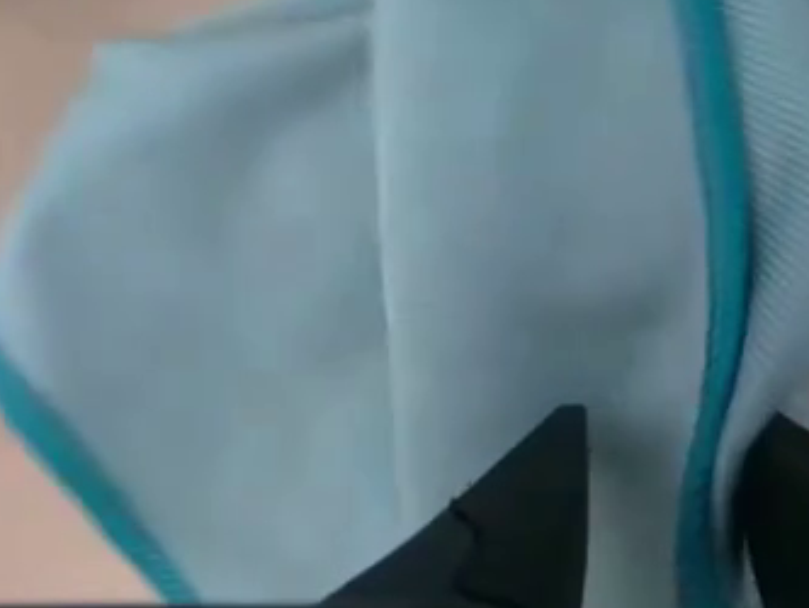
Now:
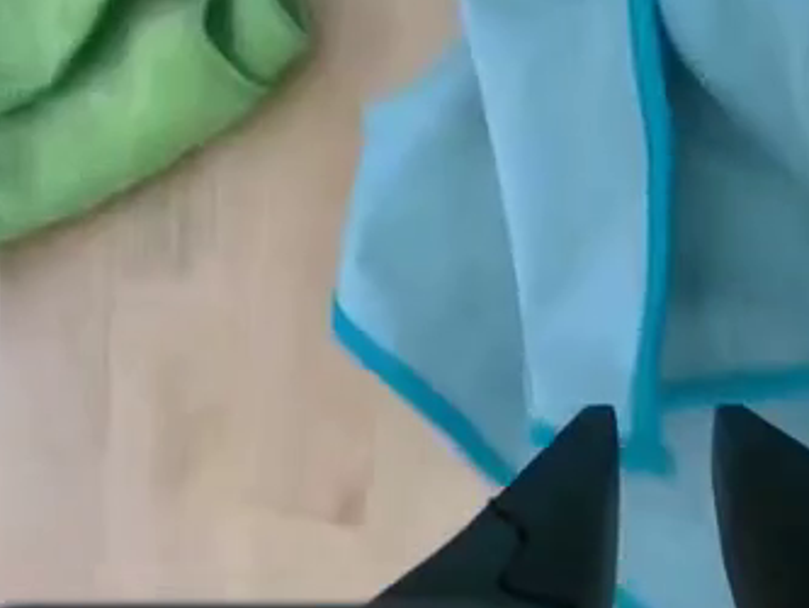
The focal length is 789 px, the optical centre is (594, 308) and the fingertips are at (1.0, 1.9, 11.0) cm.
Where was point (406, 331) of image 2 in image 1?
[66, 366]
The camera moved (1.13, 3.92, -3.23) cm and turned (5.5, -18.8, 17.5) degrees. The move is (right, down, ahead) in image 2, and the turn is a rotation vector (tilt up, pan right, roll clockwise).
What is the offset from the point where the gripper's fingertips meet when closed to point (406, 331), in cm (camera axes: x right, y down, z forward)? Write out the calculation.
Same point in image 1: (66, 366)
Lens distortion: small
Without the rotation = (66, 366) rotated by (-5.5, 18.8, -17.5) degrees = (419, 531)
Parallax in y = 531 - 331 = 200 px
Pixels from centre = 531 - 308 = 223 px
Depth = (focal length × move down - pixels from centre × move ahead) / parallax = (789 × 3.92 - 223 × (-3.23)) / 200 = (3092.88 - (-720.29)) / 200 = 3813.17 / 200 = 19.1 cm
Right of the camera = (x - centre x) × depth / focal length = (406 - 594) × 19.1 / 789 = -4.6 cm
Down from the camera = (y - centre y) × depth / focal length = (331 - 308) × 19.1 / 789 = 0.6 cm
Offset = (right, down, depth) - fingertips = (-4.6, 0.6, 19.1) - (1.0, 1.9, 11.0) = (-5.6, -1.3, 8.1) cm
Between the fingers? no
